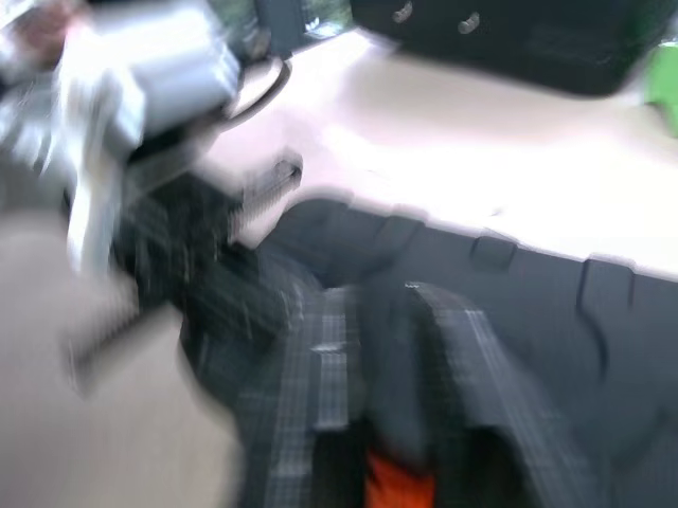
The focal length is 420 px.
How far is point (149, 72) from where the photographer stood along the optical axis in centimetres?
10.9

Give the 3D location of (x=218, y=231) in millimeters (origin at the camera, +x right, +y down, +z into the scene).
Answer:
(-39, -8, 145)

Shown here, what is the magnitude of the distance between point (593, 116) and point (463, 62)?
0.15 m

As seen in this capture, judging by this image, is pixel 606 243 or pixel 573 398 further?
pixel 606 243

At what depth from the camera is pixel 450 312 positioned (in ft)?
0.25

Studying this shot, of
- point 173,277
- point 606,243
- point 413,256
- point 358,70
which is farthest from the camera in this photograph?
point 358,70

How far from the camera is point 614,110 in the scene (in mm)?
364

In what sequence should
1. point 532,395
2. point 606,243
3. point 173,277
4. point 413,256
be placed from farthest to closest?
point 606,243 > point 413,256 > point 173,277 > point 532,395

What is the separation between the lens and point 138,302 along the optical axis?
152 mm

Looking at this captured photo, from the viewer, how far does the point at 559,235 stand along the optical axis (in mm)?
248

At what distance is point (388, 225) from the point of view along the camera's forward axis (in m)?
0.21

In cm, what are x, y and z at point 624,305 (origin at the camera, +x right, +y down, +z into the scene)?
(11.8, 2.0, 16.7)

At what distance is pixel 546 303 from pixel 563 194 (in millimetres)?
143

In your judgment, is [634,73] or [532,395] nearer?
[532,395]

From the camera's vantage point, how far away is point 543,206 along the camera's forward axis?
0.27 metres

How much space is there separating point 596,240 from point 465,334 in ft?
0.70

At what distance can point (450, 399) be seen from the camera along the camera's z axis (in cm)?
6.3

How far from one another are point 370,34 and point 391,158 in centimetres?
25.2

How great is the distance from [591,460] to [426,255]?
3.83 inches

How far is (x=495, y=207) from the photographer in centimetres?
28.1

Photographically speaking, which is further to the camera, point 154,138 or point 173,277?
point 173,277

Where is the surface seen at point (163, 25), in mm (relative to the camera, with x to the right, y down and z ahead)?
(-47, -64, 116)
